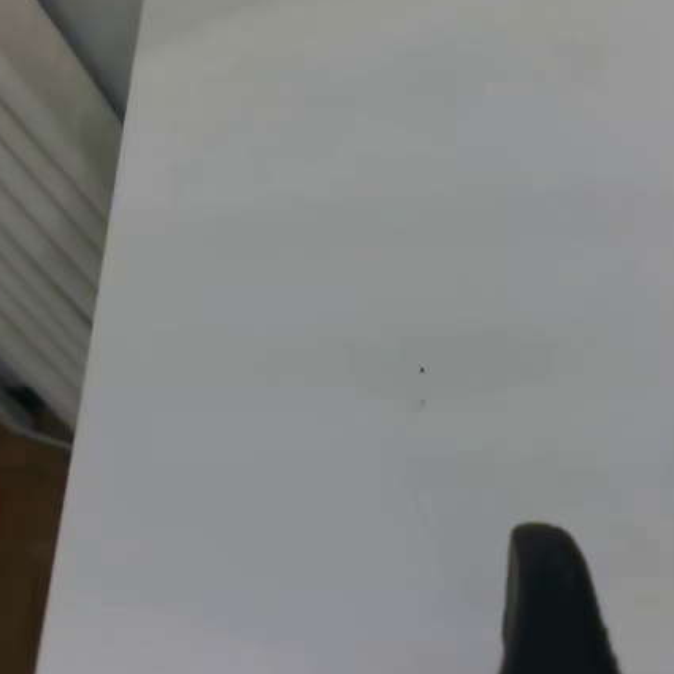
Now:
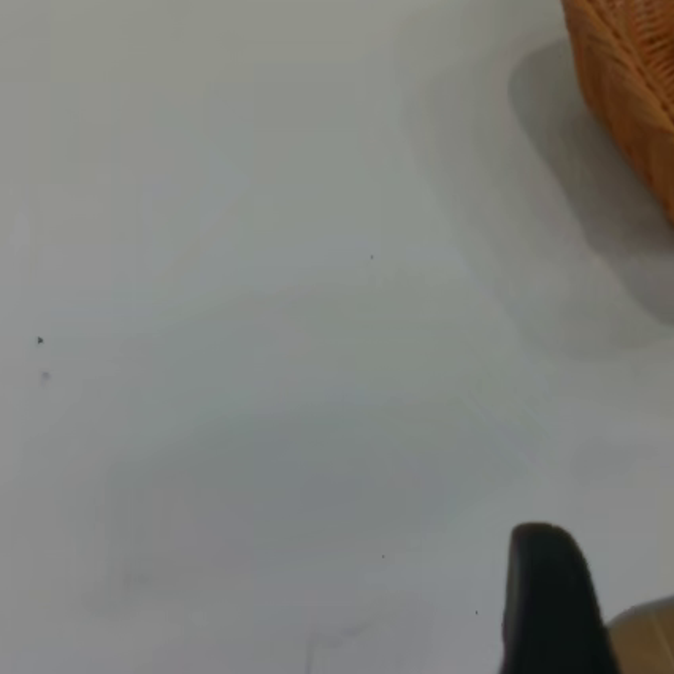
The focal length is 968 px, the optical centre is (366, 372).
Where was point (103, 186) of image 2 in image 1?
[464, 272]
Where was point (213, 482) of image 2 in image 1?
hidden
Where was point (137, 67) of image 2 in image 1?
[505, 156]
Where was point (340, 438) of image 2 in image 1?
[651, 549]
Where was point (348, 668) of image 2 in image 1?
out of view
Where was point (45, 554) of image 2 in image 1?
[389, 602]
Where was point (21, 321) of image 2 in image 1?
[386, 390]
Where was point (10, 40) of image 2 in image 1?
[398, 121]
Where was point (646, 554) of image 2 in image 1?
out of view
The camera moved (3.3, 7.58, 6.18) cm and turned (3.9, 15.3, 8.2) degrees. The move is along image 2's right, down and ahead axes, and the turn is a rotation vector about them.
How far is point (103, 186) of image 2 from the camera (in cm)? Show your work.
In image 1: (464, 272)
Lens distortion: small
Without the rotation = (464, 272) rotated by (-3.9, -15.3, -8.2) degrees = (194, 343)
Shift in y = 343 - 186 = 157 px
Pixels from centre = 343 - 372 = -29 px
Depth = (focal length · move down - pixels from centre · move ahead) / shift = (968 · 7.58 - (-29) · 6.18) / 157 = (7337.44 - (-179.22)) / 157 = 7516.66 / 157 = 47.9 cm
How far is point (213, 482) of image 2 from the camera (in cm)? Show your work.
In image 1: hidden, so can't triangulate
Depth ≈ 40.1 cm
